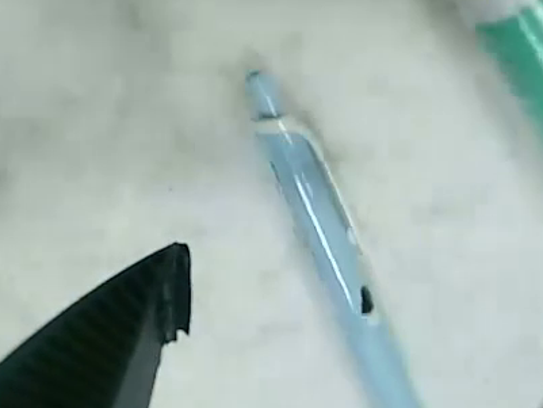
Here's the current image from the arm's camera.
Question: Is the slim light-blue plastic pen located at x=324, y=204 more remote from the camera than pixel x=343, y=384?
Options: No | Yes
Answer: No

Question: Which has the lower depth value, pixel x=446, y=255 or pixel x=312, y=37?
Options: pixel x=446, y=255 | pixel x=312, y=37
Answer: pixel x=312, y=37

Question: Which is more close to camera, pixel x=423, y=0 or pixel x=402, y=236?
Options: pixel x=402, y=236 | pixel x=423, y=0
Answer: pixel x=423, y=0

